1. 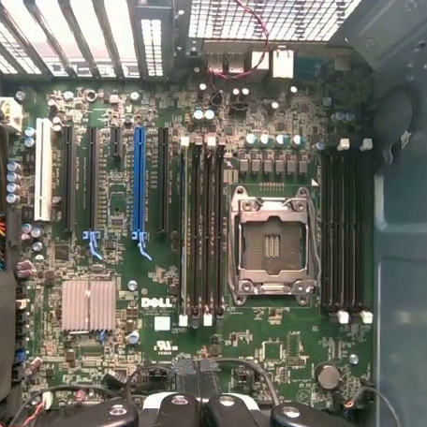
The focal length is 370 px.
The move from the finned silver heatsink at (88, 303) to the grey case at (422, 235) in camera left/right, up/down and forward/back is 0.26 m right, 0.06 m up and 0.05 m back.
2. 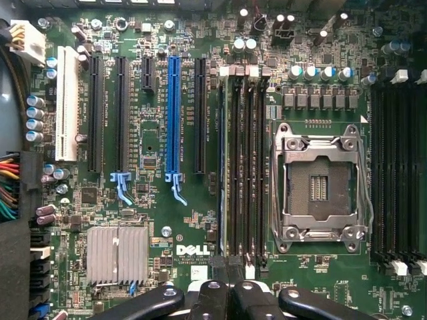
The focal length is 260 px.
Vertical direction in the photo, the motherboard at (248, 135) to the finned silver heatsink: down.
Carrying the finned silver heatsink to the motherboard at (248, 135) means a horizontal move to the right in the frame.
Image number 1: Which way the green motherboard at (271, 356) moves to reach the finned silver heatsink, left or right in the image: left.
